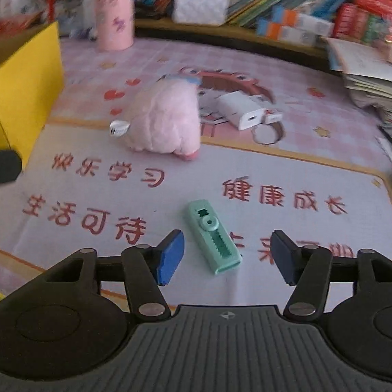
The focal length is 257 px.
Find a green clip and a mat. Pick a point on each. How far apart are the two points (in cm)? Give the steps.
Green clip: at (213, 237), depth ≈ 20.2 cm
Mat: at (174, 193), depth ≈ 24.2 cm
Offset across the image ≈ 5.1 cm
Depth offset = 24.2 − 20.2 = 4.0 cm
Straight-line distance = √(offset across the image² + depth offset²) = √(5.1² + 4.0²) = 6.5 cm
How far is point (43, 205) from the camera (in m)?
0.20
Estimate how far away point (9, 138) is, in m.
0.19
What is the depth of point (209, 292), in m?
0.18
